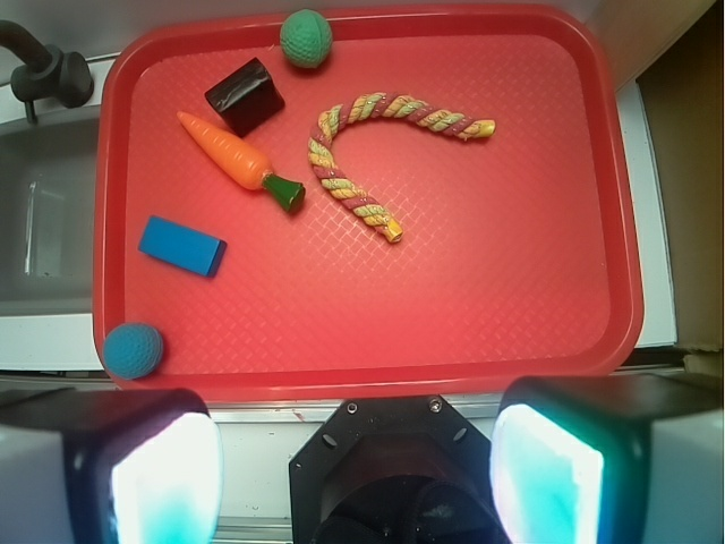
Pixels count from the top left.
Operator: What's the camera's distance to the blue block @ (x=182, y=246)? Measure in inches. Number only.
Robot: 11.0
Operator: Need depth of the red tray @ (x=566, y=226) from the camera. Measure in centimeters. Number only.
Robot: 28.4
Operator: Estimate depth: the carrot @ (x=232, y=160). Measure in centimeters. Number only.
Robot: 27.9
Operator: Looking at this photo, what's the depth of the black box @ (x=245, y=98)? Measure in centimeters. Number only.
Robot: 26.7
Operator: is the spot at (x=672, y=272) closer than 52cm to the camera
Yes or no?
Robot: Yes.
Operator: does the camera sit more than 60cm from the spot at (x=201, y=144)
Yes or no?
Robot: No.
